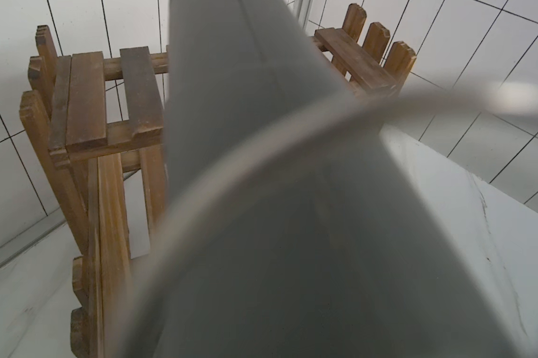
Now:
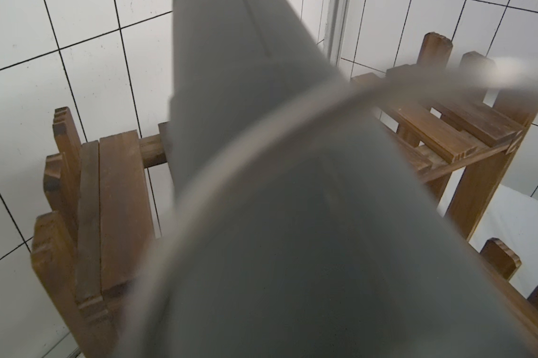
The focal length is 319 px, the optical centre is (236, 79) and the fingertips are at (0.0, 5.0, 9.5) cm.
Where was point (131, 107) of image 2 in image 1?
[104, 37]
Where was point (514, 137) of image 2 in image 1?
[389, 89]
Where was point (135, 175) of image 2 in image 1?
[97, 82]
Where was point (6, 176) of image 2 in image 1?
out of view
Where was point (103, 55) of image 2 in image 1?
out of view
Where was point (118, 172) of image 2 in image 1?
[84, 78]
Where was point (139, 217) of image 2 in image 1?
[96, 108]
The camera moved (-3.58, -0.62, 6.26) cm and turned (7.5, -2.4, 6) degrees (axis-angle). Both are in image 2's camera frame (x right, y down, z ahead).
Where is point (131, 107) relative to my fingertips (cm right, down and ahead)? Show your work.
Match in image 1: (104, 37)
Lens distortion: small, but non-square pixels can throw off triangulation
Estimated depth ~ 33.6 cm
Right of the camera ~ -11.2 cm
Down from the camera ~ 2.8 cm
From the fingertips = (right, down, depth) - fingertips = (-11.2, 2.8, 33.6) - (0.0, 5.0, 9.5) = (-11.2, -2.2, 24.1) cm
Between the fingers? no
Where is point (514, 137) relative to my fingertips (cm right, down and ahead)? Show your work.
Match in image 1: (389, 89)
Lens distortion: small
With the camera's turn undone = (389, 89) rotated by (-7.5, 2.4, -6) degrees = (410, 114)
Shift in x = 410 - 514 = -104 px
Pixels from centre = 410 - 236 = 174 px
Depth = (focal length * move right - pixels from centre * move ahead) / shift = (319 * (-3.58) - 174 * 6.26) / (-104) = (-1142.02 - 1089.24) / (-104) = -2231.26 / (-104) = 21.5 cm
Right of the camera ~ 18.7 cm
Down from the camera ~ 3.7 cm
From the fingertips = (right, down, depth) - fingertips = (18.7, 3.7, 21.5) - (0.0, 5.0, 9.5) = (18.7, -1.3, 12.0) cm
Between the fingers? no
